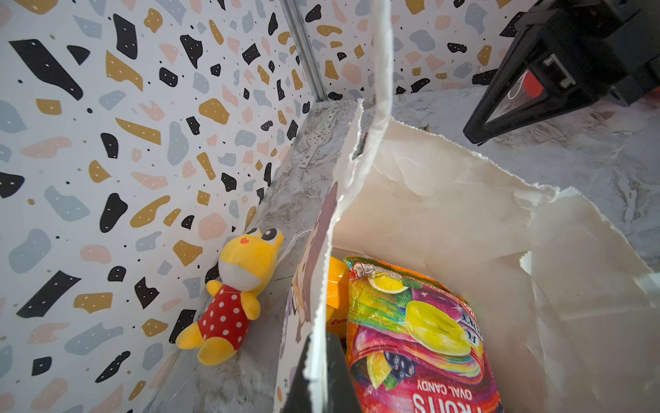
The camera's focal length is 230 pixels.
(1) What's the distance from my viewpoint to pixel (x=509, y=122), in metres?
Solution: Somewhere near 0.196 metres.
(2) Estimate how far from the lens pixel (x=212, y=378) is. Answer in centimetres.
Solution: It's about 36.2 centimetres away.
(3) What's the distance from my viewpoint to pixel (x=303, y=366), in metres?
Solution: It's 0.070 metres away.
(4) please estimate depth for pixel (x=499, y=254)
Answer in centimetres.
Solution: Somewhere near 17.5 centimetres.
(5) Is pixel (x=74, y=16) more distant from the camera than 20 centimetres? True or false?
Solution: True.
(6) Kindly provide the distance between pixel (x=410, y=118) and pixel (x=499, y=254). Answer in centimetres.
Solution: Close to 42.2 centimetres.
